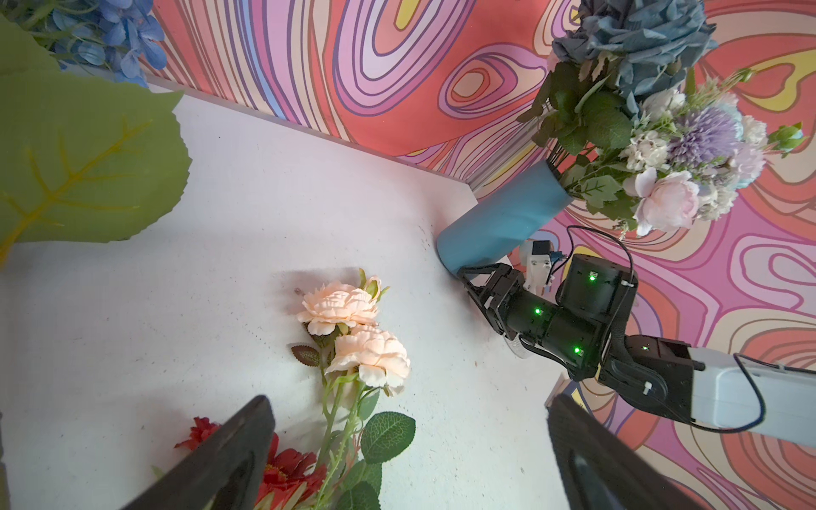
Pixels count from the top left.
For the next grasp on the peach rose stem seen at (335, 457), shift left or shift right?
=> Left
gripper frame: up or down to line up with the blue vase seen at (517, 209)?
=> Down
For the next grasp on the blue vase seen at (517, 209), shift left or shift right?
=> Right
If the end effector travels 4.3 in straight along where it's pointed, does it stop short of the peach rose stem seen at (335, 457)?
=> No
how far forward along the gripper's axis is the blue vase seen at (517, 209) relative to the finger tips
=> 33.0 cm
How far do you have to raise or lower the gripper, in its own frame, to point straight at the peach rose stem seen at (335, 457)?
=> 12.6 cm down
